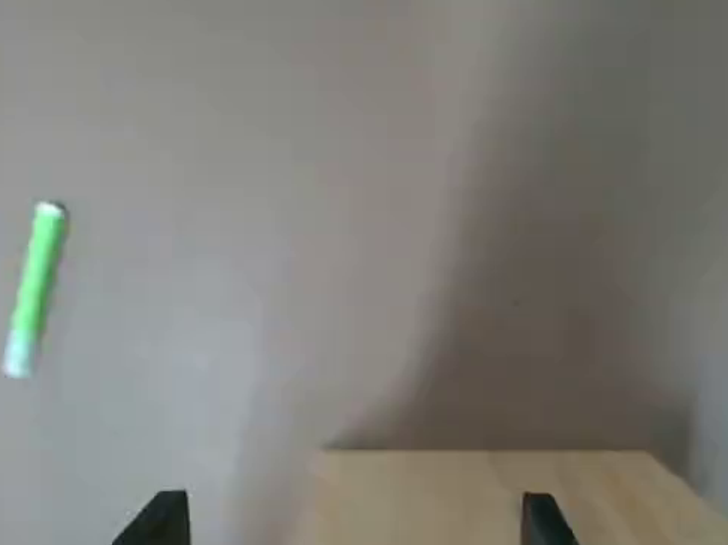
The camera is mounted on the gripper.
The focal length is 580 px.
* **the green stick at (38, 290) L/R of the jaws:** left
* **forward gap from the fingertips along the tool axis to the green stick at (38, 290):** 25.8 cm
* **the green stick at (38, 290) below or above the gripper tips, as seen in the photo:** above
